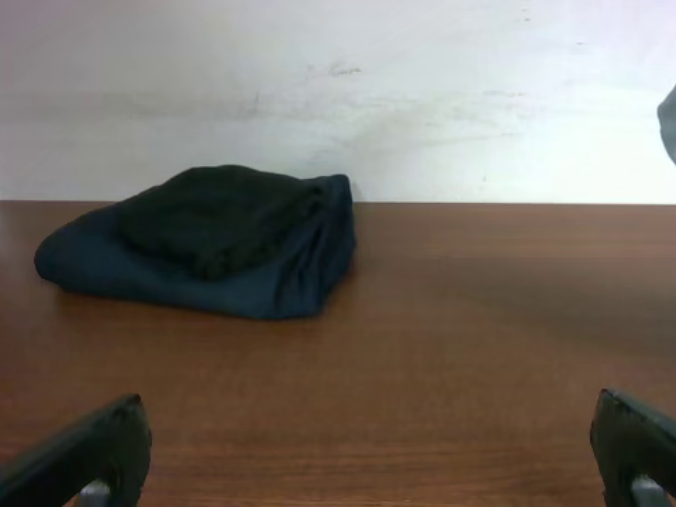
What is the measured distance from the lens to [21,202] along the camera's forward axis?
665 millimetres

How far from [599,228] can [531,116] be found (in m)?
0.162

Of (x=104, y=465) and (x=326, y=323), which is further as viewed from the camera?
(x=326, y=323)

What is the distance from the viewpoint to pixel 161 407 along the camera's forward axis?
0.323 meters

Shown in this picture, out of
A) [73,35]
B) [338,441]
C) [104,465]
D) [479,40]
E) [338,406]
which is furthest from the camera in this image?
[73,35]

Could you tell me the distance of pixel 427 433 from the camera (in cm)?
29.2

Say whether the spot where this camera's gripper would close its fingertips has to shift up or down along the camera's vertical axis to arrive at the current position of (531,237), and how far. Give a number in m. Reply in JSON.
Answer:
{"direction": "up", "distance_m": 0.053}

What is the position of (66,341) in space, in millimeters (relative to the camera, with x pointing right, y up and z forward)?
(-221, -72, 390)

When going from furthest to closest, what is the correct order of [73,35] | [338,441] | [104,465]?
[73,35], [338,441], [104,465]

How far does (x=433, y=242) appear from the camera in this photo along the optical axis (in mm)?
515

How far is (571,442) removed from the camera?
0.277 meters

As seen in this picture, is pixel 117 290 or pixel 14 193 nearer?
pixel 117 290

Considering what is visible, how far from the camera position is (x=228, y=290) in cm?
39.8

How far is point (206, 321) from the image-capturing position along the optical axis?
15.98 inches

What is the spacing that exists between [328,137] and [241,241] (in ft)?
0.765

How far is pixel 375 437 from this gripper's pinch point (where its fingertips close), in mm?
214

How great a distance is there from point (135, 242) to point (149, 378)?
0.138 m

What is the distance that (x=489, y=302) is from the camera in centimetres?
41.2

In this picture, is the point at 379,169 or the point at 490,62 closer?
the point at 490,62

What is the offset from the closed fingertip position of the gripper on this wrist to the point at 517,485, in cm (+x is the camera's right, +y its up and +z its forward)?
(9.7, -10.0, 16.0)

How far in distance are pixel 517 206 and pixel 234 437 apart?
1.527ft

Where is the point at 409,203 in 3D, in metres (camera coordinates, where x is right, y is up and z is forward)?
(0.097, 0.067, 0.614)

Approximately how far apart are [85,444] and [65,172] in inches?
26.46

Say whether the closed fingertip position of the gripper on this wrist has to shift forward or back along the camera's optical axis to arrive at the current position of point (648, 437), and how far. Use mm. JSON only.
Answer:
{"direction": "back", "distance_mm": 23}

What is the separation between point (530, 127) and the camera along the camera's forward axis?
55.9 centimetres

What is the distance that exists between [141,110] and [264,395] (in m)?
0.435

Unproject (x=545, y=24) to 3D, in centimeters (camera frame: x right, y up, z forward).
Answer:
(23.8, 26.3, 50.4)
